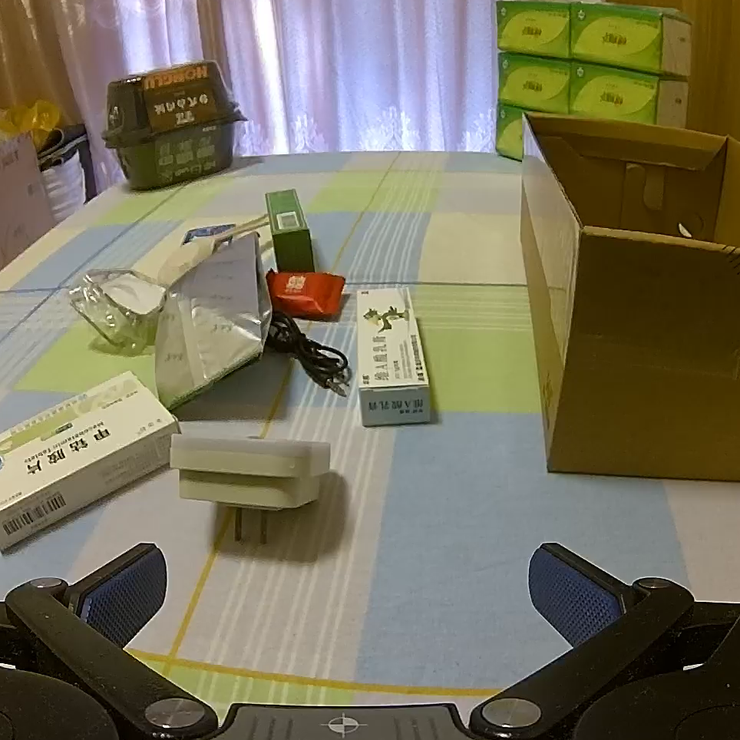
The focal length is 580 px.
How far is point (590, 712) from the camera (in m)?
0.05
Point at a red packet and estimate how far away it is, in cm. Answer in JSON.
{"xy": [306, 289], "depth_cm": 43.6}
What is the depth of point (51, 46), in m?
1.46
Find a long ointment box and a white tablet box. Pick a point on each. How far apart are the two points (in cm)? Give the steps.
Long ointment box: at (393, 355), depth: about 33.9 cm
White tablet box: at (67, 457), depth: about 28.5 cm
Offset in the image plane: about 18.7 cm
Depth offset = 33.9 - 28.5 = 5.4 cm
Total distance = sqrt(offset in the image plane^2 + depth offset^2) = sqrt(18.7^2 + 5.4^2) = 19.5 cm
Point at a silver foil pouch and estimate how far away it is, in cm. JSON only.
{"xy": [210, 320], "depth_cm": 34.9}
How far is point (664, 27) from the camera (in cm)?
47.9
